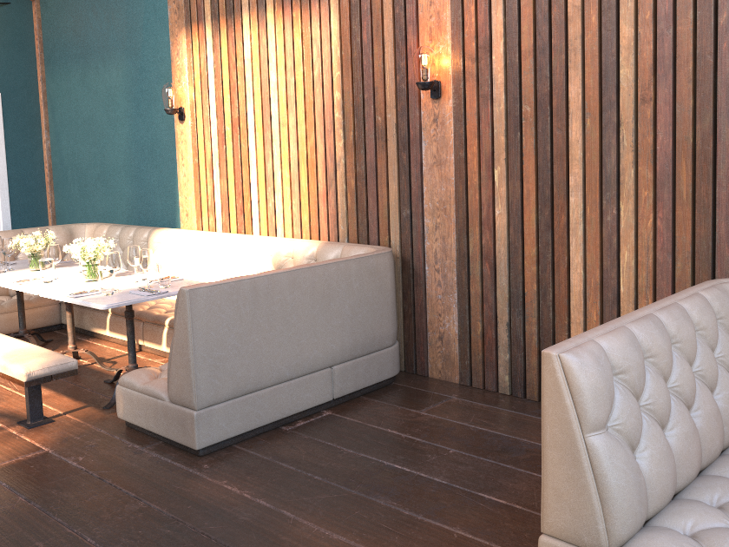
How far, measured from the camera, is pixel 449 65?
15.1ft

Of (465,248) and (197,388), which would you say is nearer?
(197,388)

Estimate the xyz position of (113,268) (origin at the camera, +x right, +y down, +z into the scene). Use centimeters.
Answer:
(-153, -3, 468)

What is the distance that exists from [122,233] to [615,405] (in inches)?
218

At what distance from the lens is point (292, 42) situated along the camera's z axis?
5.48 meters

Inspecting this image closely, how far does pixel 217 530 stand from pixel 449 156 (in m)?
2.58

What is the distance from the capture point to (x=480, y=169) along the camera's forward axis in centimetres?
457

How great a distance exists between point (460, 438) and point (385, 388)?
927mm

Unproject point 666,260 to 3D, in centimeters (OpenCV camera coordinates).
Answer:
(152, -6, 387)

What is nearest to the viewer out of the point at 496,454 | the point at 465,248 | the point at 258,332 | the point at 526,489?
the point at 526,489

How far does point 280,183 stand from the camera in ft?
19.0

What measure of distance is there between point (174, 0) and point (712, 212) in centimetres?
473

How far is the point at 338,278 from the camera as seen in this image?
4.47 metres

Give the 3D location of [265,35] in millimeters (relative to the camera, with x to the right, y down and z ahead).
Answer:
(-747, -1789, 5666)

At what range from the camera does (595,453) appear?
7.76 ft

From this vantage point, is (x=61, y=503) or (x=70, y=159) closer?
(x=61, y=503)

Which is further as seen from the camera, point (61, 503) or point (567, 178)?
point (567, 178)

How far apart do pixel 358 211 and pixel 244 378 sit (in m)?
1.68

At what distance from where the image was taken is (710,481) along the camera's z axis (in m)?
2.72

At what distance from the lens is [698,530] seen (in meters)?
2.45

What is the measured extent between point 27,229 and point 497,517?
560 cm

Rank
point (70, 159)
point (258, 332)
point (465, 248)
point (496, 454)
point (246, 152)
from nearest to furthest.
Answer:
1. point (496, 454)
2. point (258, 332)
3. point (465, 248)
4. point (246, 152)
5. point (70, 159)

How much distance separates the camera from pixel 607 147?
3.98m
